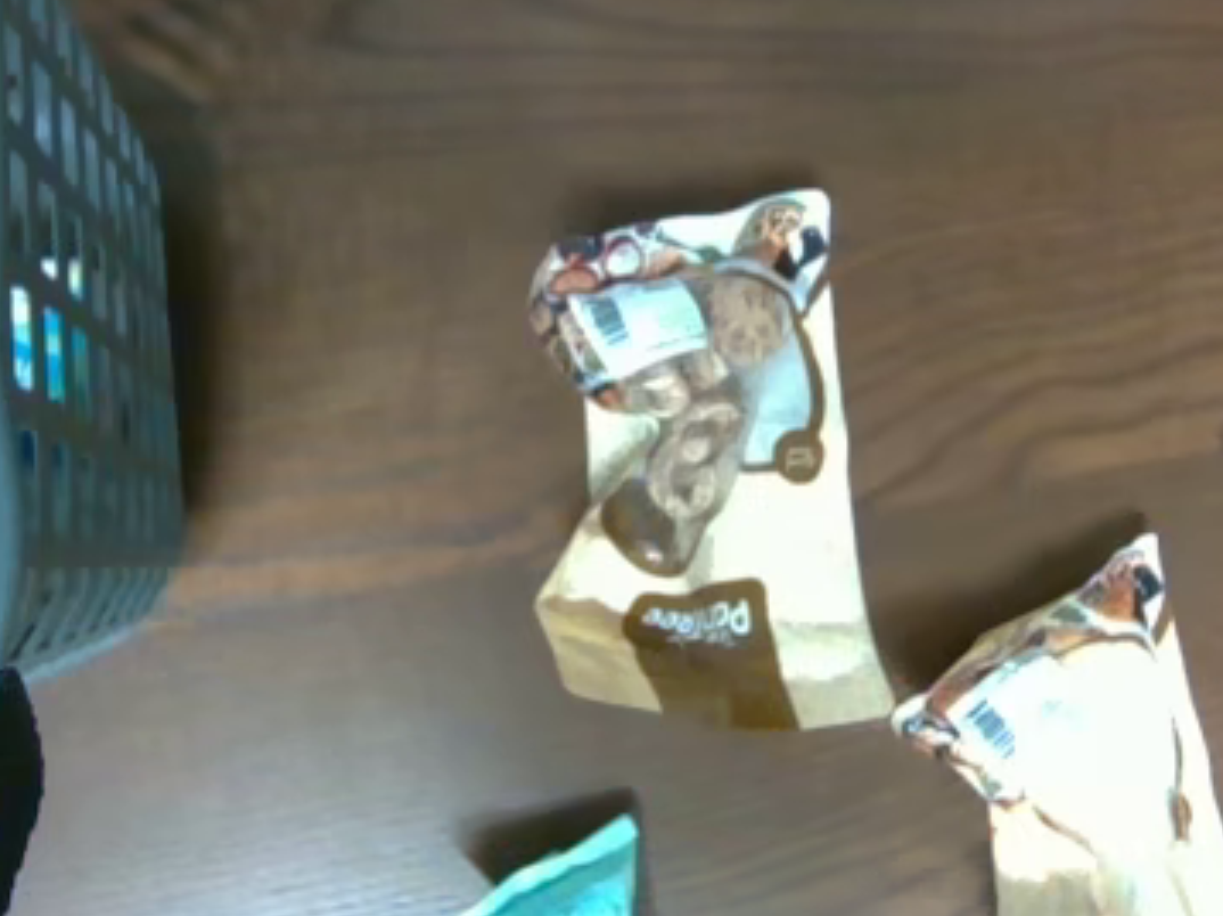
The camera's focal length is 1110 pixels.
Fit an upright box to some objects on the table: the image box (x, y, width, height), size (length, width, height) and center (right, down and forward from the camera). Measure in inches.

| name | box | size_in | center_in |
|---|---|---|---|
| brown and white snack pouch | [530, 191, 362, 537] | [8.7, 5.3, 2.1] | [1.5, 0.1, 18.3] |

